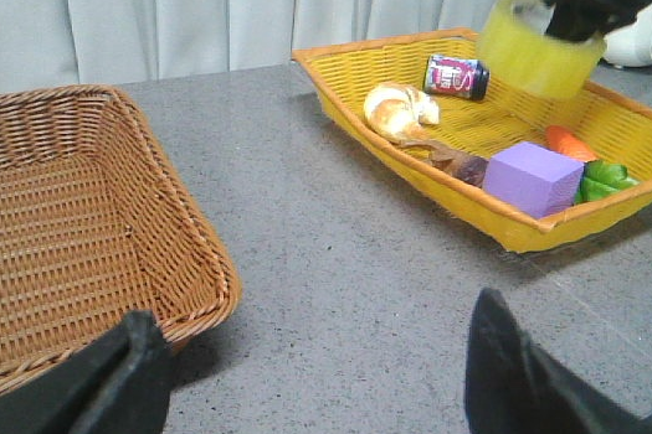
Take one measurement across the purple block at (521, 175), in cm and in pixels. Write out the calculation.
Actual span: about 8.0 cm
Endpoints: (488, 163), (574, 195)
Span in pixels = sqrt((574 - 488)^2 + (195 - 163)^2) = 92 px
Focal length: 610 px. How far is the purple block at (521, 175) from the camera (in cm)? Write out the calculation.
Distance = focal length * actual span / span in pixels = 610 * 8.0 / 92 = 53.0 cm
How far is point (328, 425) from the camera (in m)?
0.382
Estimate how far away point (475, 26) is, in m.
1.010
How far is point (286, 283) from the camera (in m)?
0.486
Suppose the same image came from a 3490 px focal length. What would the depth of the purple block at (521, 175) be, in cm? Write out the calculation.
Distance = focal length * actual span / span in pixels = 3490 * 8.0 / 92 = 303.5 cm
